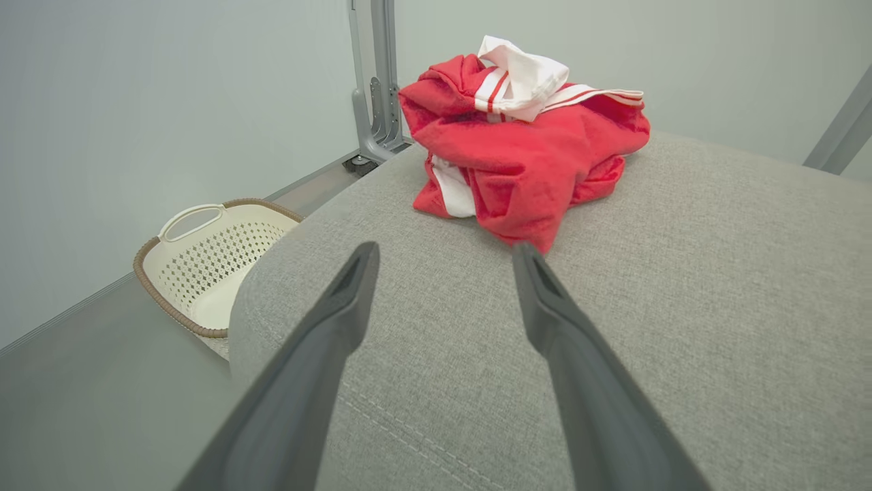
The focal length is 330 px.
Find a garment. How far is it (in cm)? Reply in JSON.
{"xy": [516, 169], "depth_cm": 20.4}
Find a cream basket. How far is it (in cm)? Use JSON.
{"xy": [192, 266], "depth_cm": 59.0}
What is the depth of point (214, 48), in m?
0.586
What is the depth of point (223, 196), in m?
0.697
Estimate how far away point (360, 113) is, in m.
0.954
